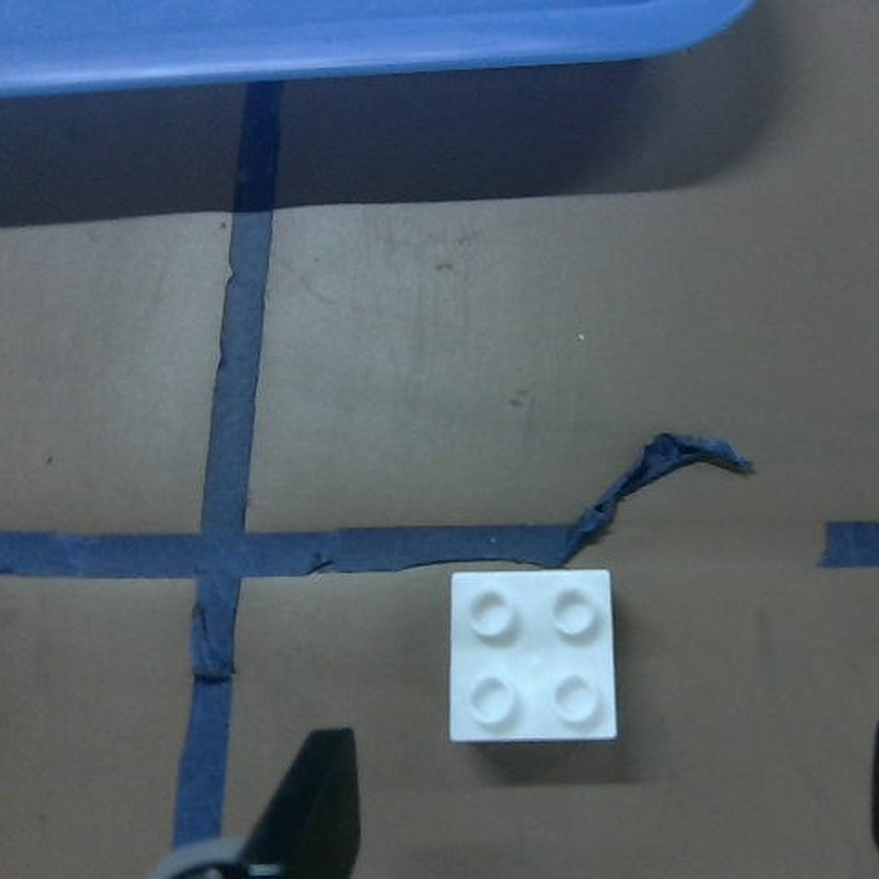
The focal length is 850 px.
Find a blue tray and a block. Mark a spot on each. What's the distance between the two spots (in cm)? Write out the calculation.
Blue tray: at (367, 44), depth ≈ 18.7 cm
Block: at (530, 630), depth ≈ 16.5 cm
Offset in the image plane ≈ 13.0 cm
Depth offset = 18.7 - 16.5 = 2.2 cm
Distance = √(offset in the image plane² + depth offset²) = √(13.0² + 2.2²) = 13.2 cm
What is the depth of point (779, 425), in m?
0.197
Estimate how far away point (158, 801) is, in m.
0.177
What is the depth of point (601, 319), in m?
0.205
